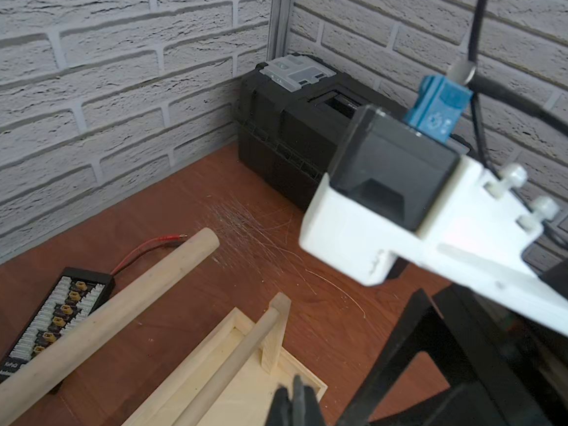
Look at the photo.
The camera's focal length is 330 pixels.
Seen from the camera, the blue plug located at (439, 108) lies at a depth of 9.9 centimeters.
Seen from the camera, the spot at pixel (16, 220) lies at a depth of 50.5 centimeters.
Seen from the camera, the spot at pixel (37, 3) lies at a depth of 39.8 centimeters.
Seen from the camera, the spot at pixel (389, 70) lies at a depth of 60.6 centimeters.
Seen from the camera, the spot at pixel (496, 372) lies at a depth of 11.0 centimeters.
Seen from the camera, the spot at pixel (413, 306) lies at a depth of 13.9 centimeters.
